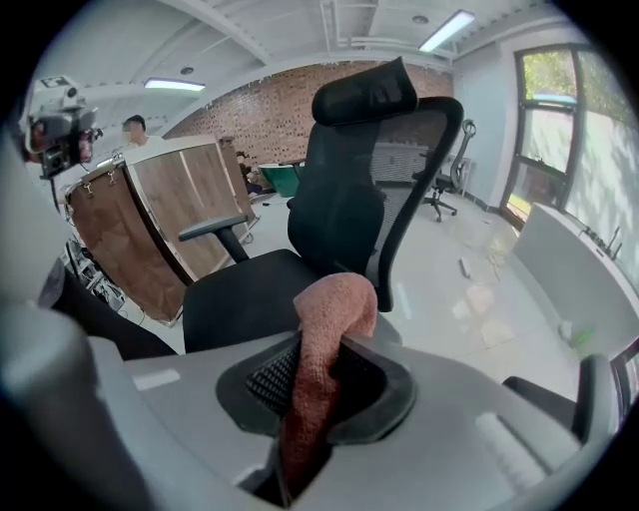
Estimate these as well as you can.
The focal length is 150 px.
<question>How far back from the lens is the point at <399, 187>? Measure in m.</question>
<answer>0.295 m</answer>
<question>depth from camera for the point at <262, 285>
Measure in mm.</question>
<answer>459 mm</answer>
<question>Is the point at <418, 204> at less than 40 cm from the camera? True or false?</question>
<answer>true</answer>
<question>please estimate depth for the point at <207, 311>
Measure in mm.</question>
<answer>368 mm</answer>
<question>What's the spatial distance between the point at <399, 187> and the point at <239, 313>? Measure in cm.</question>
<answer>51.8 cm</answer>
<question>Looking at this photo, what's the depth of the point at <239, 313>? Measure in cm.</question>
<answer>37.4 cm</answer>
